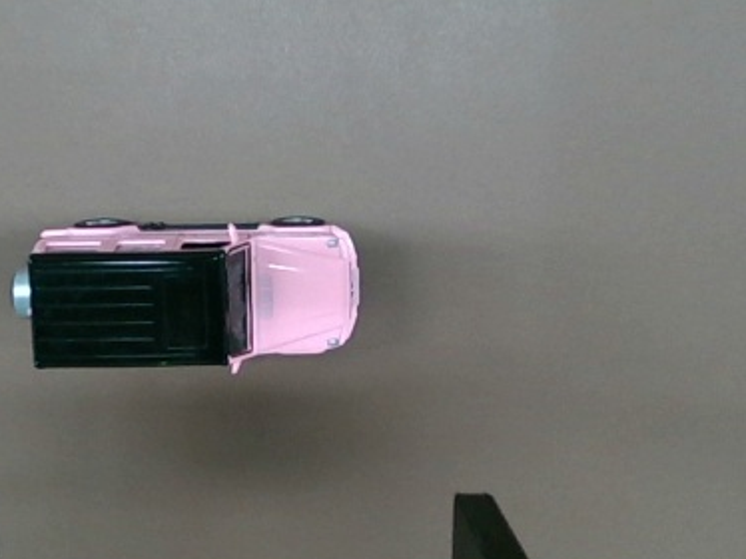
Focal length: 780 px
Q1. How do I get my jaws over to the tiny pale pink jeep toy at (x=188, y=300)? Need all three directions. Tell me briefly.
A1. 21 mm left, 22 mm up and 112 mm forward, gripper frame.

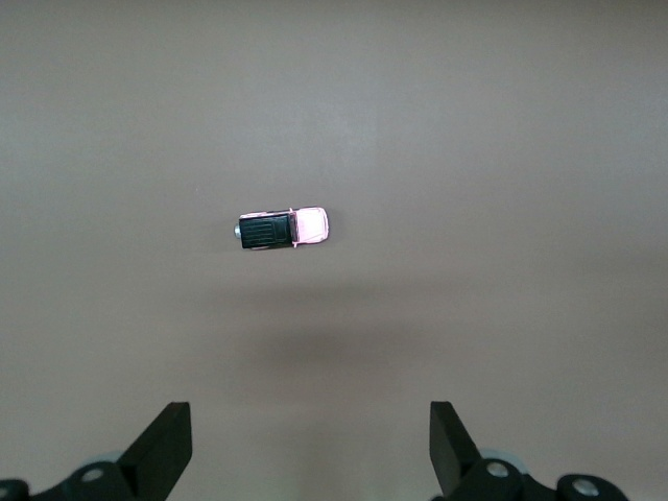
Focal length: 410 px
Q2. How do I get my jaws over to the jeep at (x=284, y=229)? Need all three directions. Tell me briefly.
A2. 64 mm left, 63 mm up and 410 mm forward, gripper frame.

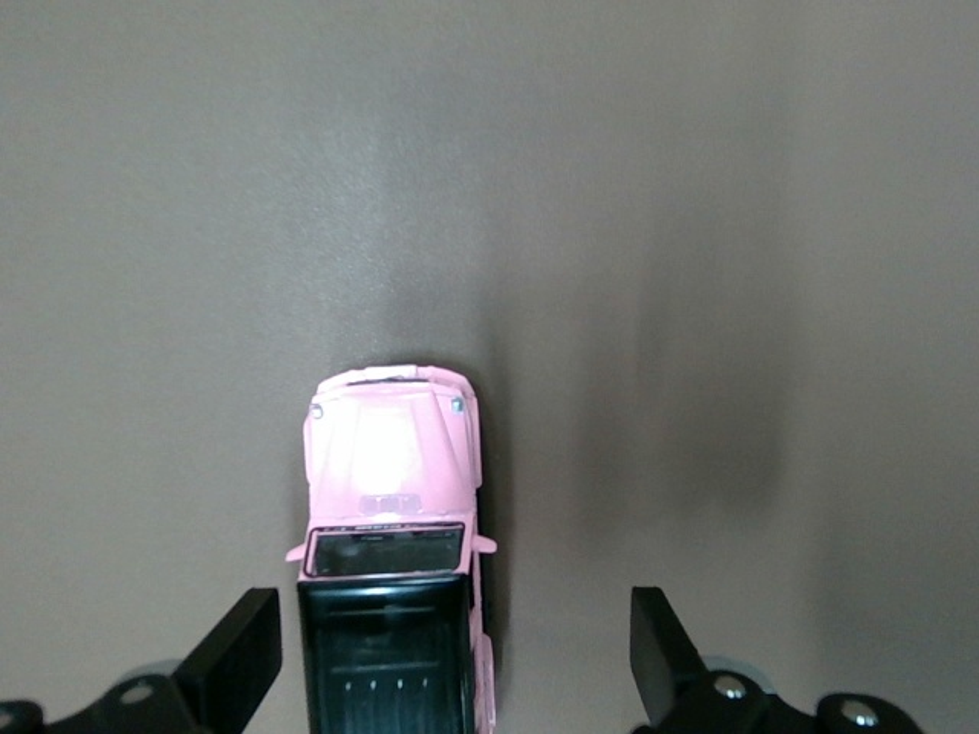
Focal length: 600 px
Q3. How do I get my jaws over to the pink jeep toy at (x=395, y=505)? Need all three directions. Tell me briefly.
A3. 16 mm left, 27 mm up and 3 mm back, gripper frame.

